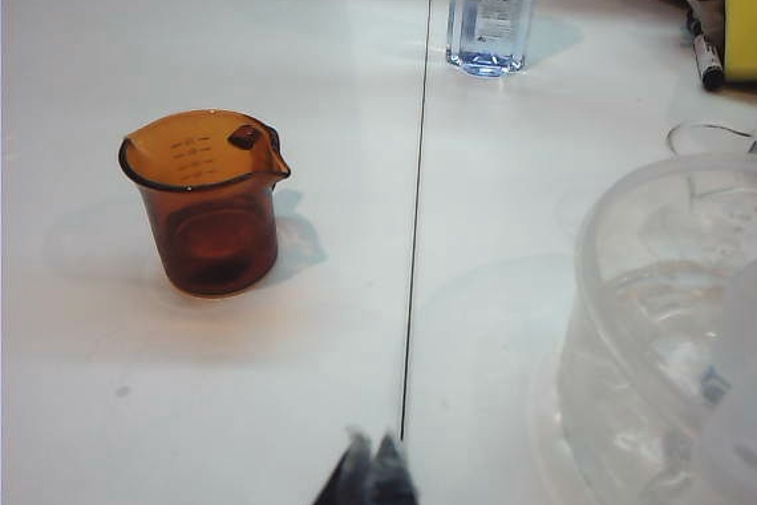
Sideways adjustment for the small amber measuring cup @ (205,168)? left: 98 millimeters
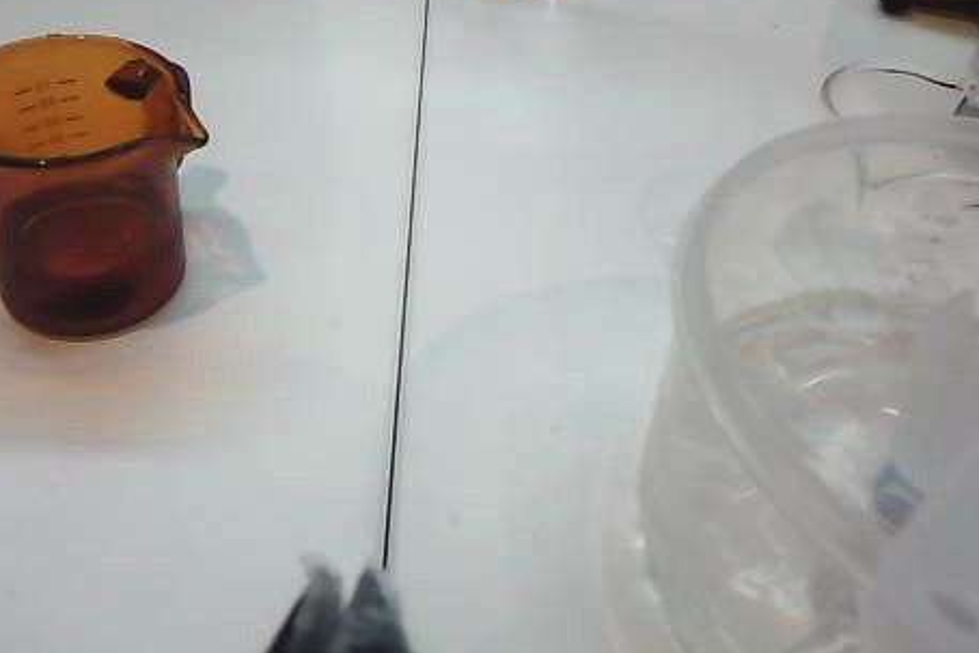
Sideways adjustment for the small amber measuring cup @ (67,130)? left: 98 millimeters
